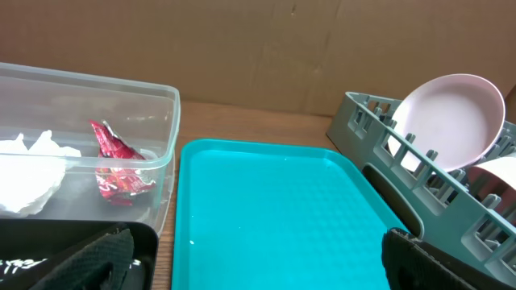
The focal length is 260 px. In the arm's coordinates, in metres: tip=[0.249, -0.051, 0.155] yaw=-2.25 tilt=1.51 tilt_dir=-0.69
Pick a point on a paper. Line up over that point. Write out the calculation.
Paper: at (31, 173)
Spot straight below the gripper: below the image
Offset right in the image ≈ -0.169 m
Offset up in the image ≈ 0.104 m
Image right, in the arm's axes = (cos(yaw), sin(yaw)) = (cos(-2.25), sin(-2.25)) = (-0.628, -0.778)
Image up, in the arm's axes = (-sin(yaw), cos(yaw)) = (0.778, -0.628)
Move = offset right · image right + offset up · image up = -0.169 · (-0.628, -0.778) + 0.104 · (0.778, -0.628) = (0.187, 0.066) m
Goal = tip + move = (0.249, -0.051) + (0.187, 0.066) = (0.436, 0.015) m
Length of the move = √(0.187² + 0.066²) = 0.198 m
Already lined up (within 0.02 m)? 0.198 ≥ 0.02, so no
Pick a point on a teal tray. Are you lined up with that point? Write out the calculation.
Teal tray: at (285, 218)
Spot straight below the gripper: below the image
Offset right in the image ≈ 0.075 m
Offset up in the image ≈ 0.183 m
Image right, in the arm's axes = (cos(yaw), sin(yaw)) = (cos(-2.25), sin(-2.25)) = (-0.628, -0.778)
Image up, in the arm's axes = (-sin(yaw), cos(yaw)) = (0.778, -0.628)
Move = offset right · image right + offset up · image up = 0.075 · (-0.628, -0.778) + 0.183 · (0.778, -0.628) = (0.095, -0.173) m
Goal = tip + move = (0.249, -0.051) + (0.095, -0.173) = (0.344, -0.224) m
Length of the move = √(0.095² + (-0.173)²) = 0.197 m
Lined up (within 0.02 m)? 0.197 ≥ 0.02, so no
